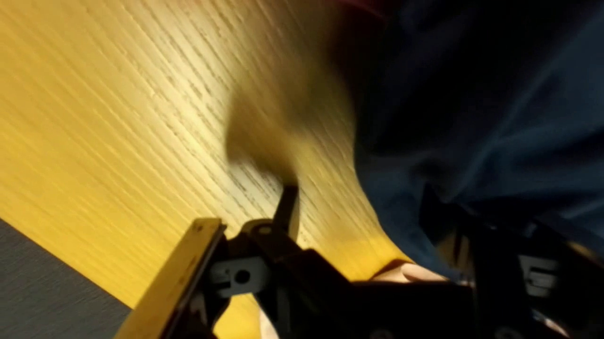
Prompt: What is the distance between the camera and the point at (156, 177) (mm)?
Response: Depth: 159mm.

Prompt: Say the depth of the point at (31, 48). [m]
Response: Around 0.128m.

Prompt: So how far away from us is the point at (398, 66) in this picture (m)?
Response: The depth is 0.124m.

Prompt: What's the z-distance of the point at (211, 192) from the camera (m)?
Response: Around 0.165m.

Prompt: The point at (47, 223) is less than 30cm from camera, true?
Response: yes

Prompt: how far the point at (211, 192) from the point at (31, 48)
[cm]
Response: It comes to 8.8cm.

